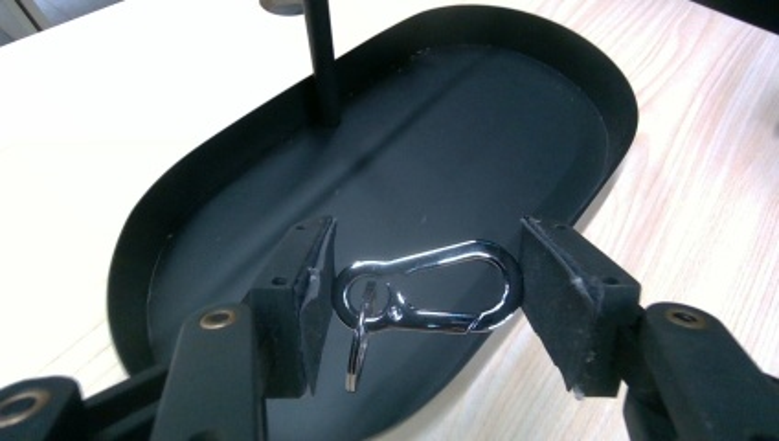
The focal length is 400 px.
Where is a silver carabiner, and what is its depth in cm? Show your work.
Pixel: (373, 269)
Opposite edges: (332, 299), (521, 282)
Apparent size = sqrt((521 - 332)**2 + (299 - 282)**2) = 190 px
Real size ~ 4.6 cm
Distance from the camera = focal length * real size / apparent size = 400 * 4.6 / 190 = 9.7 cm
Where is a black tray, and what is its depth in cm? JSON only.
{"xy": [480, 140], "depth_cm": 23.9}
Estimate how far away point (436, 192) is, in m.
0.217
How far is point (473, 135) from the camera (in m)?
0.241
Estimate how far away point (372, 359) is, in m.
0.168
